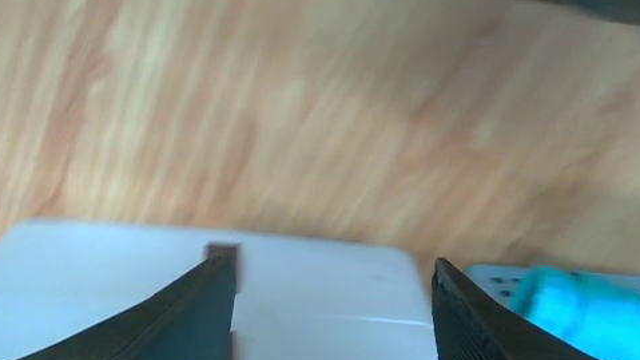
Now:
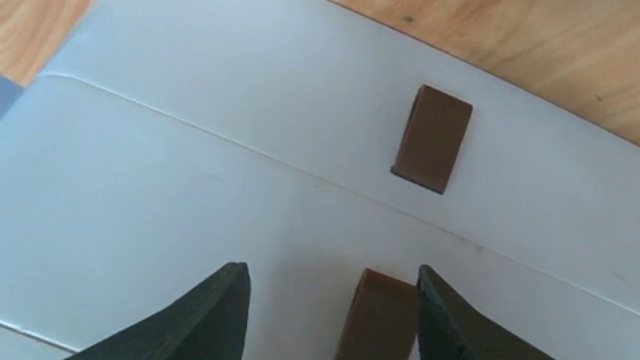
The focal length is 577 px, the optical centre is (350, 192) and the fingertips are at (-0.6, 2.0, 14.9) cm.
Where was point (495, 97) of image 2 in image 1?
[258, 241]
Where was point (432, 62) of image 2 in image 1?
[212, 235]
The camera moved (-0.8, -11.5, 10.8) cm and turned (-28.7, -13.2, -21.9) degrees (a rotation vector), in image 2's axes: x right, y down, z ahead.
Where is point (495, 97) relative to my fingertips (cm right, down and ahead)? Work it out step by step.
Same point in image 1: (258, 241)
Lens distortion: small
Corrected for the turn = (258, 241) rotated by (28.7, 13.2, 21.9) degrees = (436, -72)
Parallax in y = -72 - 97 = -169 px
Pixels from centre = -72 - 192 = -264 px
Depth = (focal length * move down - pixels from centre * move ahead) / parallax = (577 * (-11.5) - (-264) * 10.8) / (-169) = (-6635.5 - (-2851.2)) / (-169) = -3784.3 / (-169) = 22.4 cm
Right of the camera = (x - centre x) * depth / focal length = (495 - 350) * 22.4 / 577 = 5.6 cm
Down from the camera = (y - centre y) * depth / focal length = (97 - 192) * 22.4 / 577 = -3.7 cm
From the fingertips = (right, down, depth) - fingertips = (5.6, -3.7, 22.4) - (-0.6, 2.0, 14.9) = (6.2, -5.7, 7.5) cm
Would closing now pinch that exact spot? no
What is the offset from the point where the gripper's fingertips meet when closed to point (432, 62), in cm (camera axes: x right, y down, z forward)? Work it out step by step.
Same point in image 1: (212, 235)
Lens distortion: small
Corrected for the turn = (212, 235) rotated by (28.7, 13.2, 21.9) degrees = (392, -96)
Parallax in y = -96 - 62 = -158 px
Pixels from centre = -96 - 192 = -288 px
Depth = (focal length * move down - pixels from centre * move ahead) / parallax = (577 * (-11.5) - (-288) * 10.8) / (-158) = (-6635.5 - (-3110.4)) / (-158) = -3525.1 / (-158) = 22.3 cm
Right of the camera = (x - centre x) * depth / focal length = (432 - 350) * 22.3 / 577 = 3.2 cm
Down from the camera = (y - centre y) * depth / focal length = (62 - 192) * 22.3 / 577 = -5.0 cm
From the fingertips = (right, down, depth) - fingertips = (3.2, -5.0, 22.3) - (-0.6, 2.0, 14.9) = (3.8, -7.0, 7.4) cm
Would closing now pinch that exact spot? no
